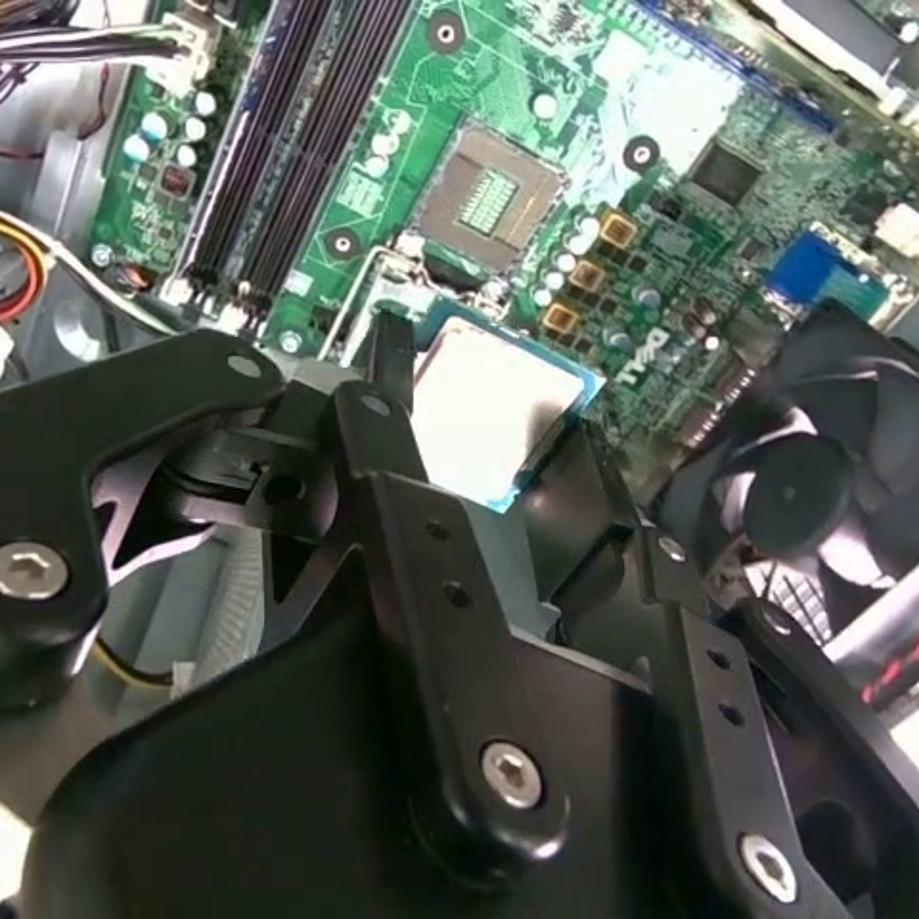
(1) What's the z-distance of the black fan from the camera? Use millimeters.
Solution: 197 mm
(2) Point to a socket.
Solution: 491,186
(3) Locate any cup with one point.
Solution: not in frame
